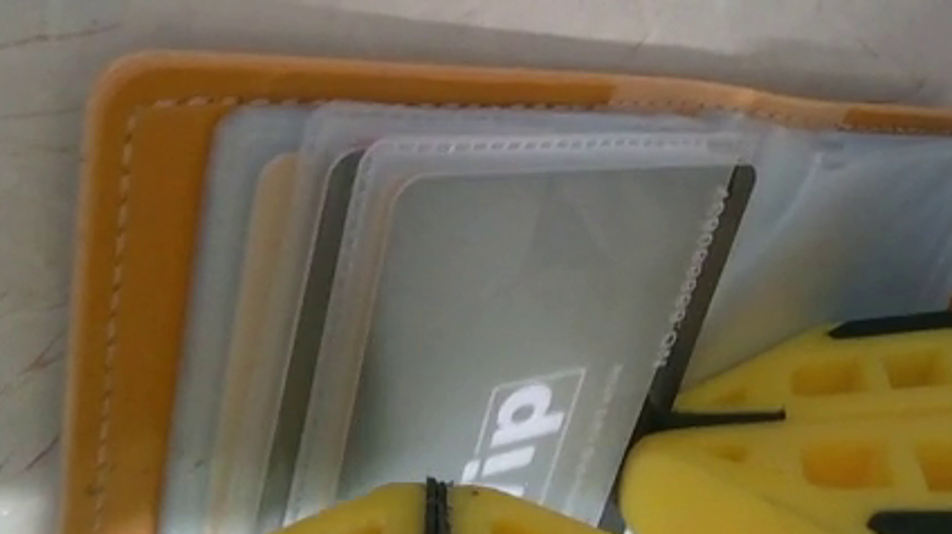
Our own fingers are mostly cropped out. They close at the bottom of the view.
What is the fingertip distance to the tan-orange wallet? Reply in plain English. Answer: Around 5.2 centimeters, I'd say.
